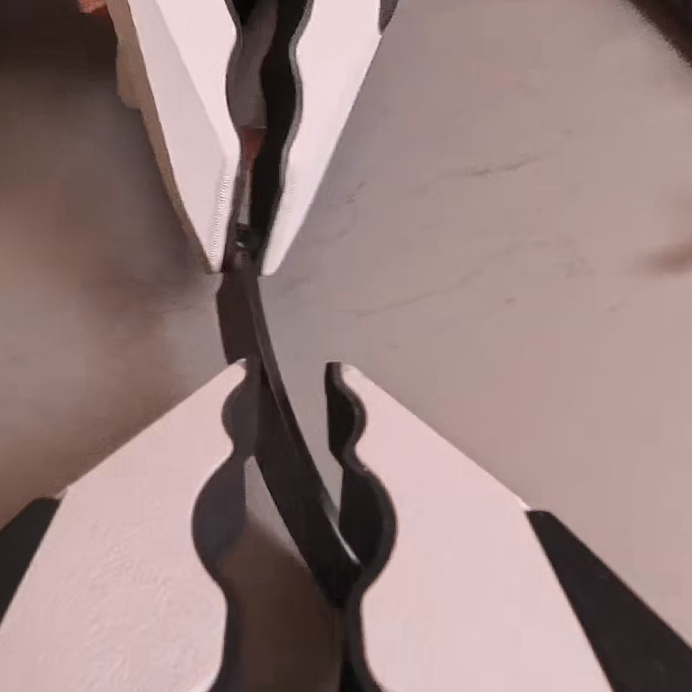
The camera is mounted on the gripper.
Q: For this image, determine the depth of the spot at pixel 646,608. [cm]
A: Around 7.9 cm.
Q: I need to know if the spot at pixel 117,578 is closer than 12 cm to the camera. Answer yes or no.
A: Yes
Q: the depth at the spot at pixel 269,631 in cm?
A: About 16.2 cm from the camera.
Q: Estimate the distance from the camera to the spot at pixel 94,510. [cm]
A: Close to 8.9 cm.
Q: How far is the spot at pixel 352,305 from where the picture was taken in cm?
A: The depth is 20.2 cm.
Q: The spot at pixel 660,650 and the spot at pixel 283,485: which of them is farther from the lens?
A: That would be the spot at pixel 283,485.
